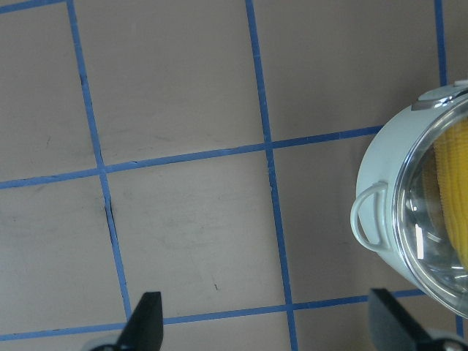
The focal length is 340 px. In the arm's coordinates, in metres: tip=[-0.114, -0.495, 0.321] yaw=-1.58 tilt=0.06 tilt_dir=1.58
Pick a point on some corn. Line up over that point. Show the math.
Corn: pixel (450, 145)
Where the gripper would land: (258, 193)
Error right in the image ≈ 0.208 m
Error up in the image ≈ 0.066 m
Image right, in the arm's axes = (cos(yaw), sin(yaw)) = (cos(-1.58), sin(-1.58)) = (-0.009, -1.000)
Image up, in the arm's axes = (-sin(yaw), cos(yaw)) = (1.000, -0.009)
Move = error right × image right + error up × image up = 0.208 × (-0.009, -1.000) + 0.066 × (1.000, -0.009) = (0.064, -0.209) m
New position = tip + move = (-0.114, -0.495) + (0.064, -0.209) = (-0.050, -0.704) m
Distance to move = √(0.064² + (-0.209)²) = 0.219 m
Lined up to begin with (within 0.02 m)? 0.219 ≥ 0.02, so no
